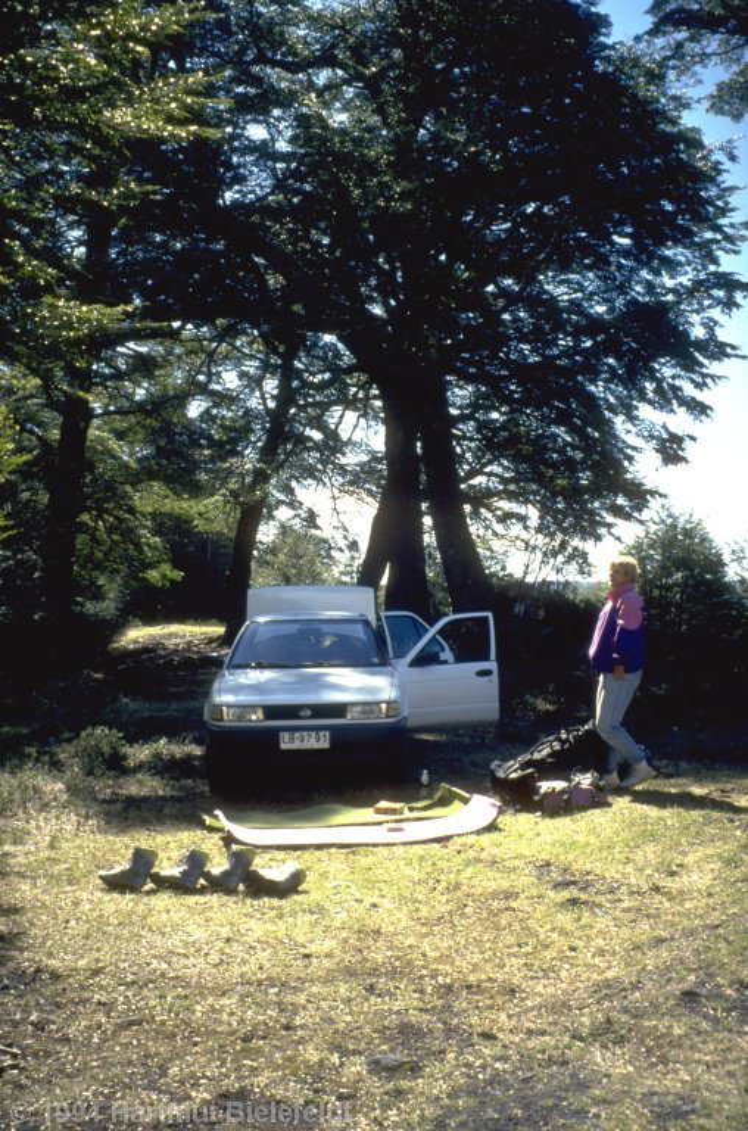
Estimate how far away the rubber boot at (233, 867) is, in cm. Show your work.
Edges: (212, 890), (254, 850)
True size ≈ 35.2 cm
Size in pixels = √((254 - 212)² + (890 - 850)²) = 58 px
Focal length ≈ 1110 px
Depth = focal length × true size / size in pixels = 1110 × 35.2 / 58 = 673.7 cm
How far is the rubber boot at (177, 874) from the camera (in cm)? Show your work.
Edges: (153, 884), (207, 854)
True size ≈ 37.3 cm
Size in pixels = √((207 - 153)² + (884 - 854)²) = 62 px
Depth = focal length × true size / size in pixels = 1110 × 37.3 / 62 = 667.8 cm
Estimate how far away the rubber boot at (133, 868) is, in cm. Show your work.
Edges: (105, 887), (156, 852)
True size ≈ 37.3 cm
Size in pixels = √((156 - 105)² + (887 - 852)²) = 62 px
Depth = focal length × true size / size in pixels = 1110 × 37.3 / 62 = 667.8 cm
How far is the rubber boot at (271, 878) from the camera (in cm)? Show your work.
Edges: (243, 885), (306, 878)
True size ≈ 37.2 cm
Size in pixels = √((306 - 243)² + (885 - 878)²) = 63 px
Depth = focal length × true size / size in pixels = 1110 × 37.2 / 63 = 655.4 cm
